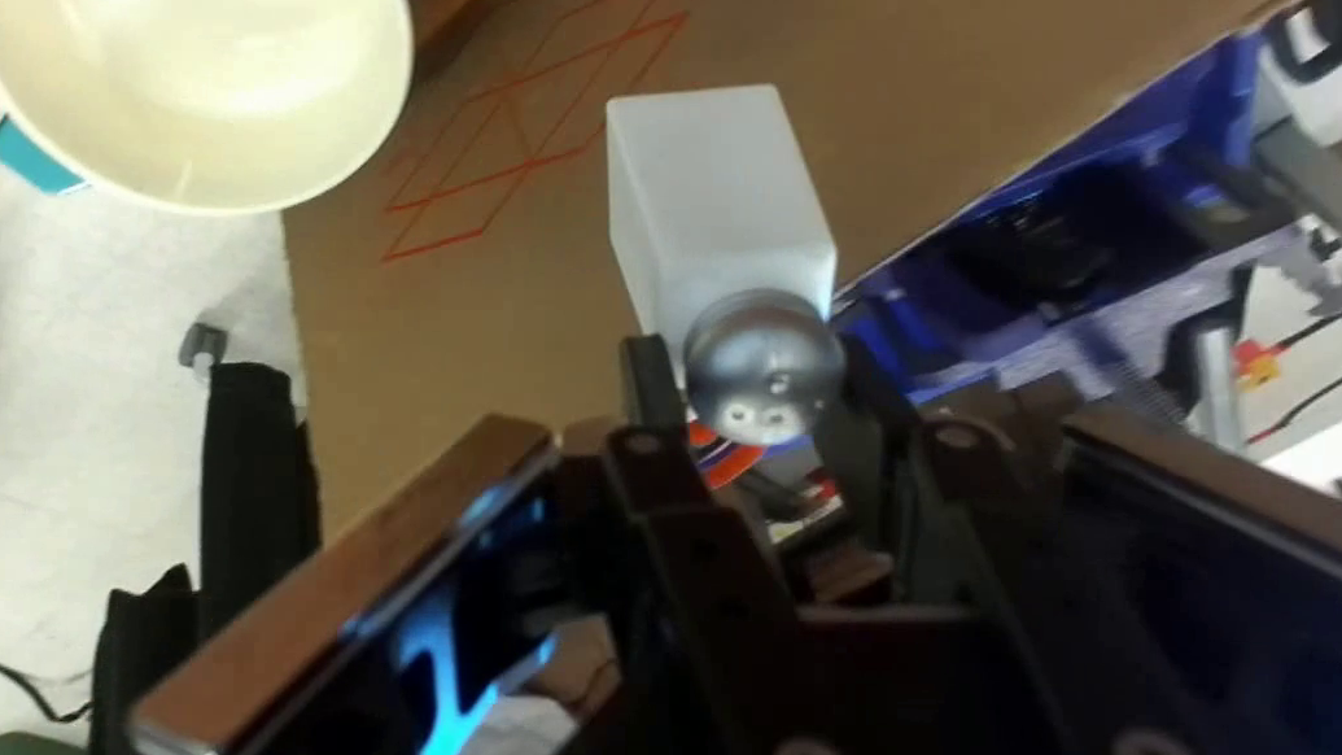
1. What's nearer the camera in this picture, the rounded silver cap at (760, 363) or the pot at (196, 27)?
the rounded silver cap
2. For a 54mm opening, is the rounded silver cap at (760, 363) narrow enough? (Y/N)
Y
